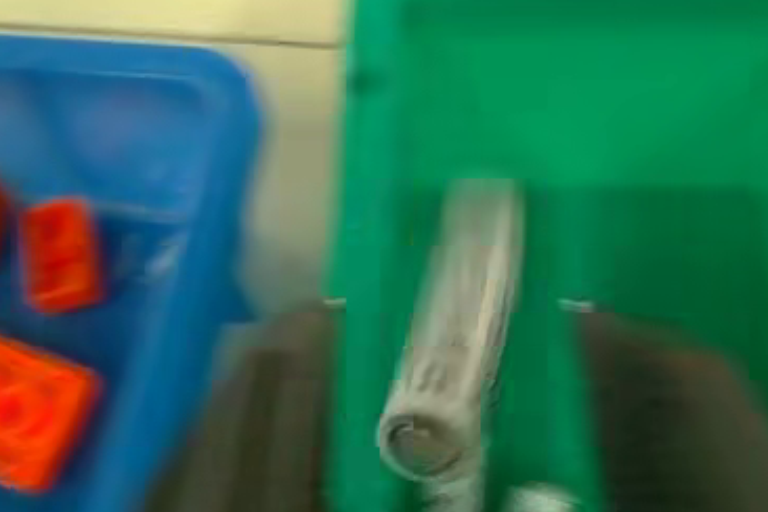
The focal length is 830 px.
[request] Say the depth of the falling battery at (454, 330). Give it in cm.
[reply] Roughly 18 centimetres.
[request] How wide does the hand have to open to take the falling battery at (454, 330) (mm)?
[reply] Approximately 21 millimetres.
